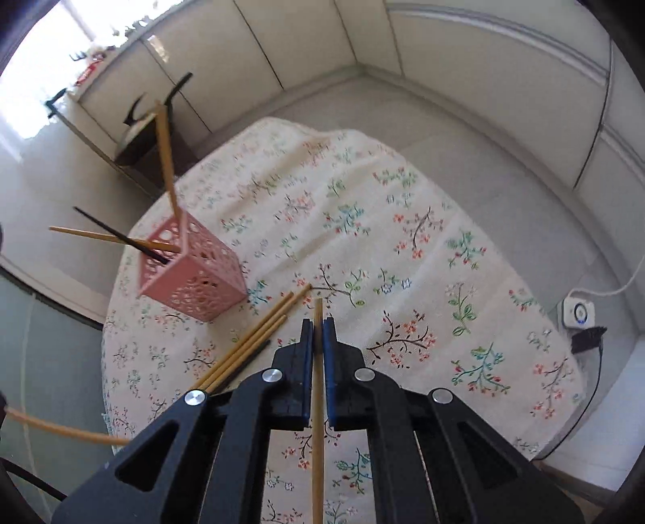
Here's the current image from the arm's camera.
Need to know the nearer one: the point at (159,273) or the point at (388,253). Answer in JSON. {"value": "point at (159,273)"}
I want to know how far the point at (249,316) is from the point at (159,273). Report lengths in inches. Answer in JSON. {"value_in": 4.1}
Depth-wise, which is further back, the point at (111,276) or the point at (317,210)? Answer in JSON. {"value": "point at (111,276)"}
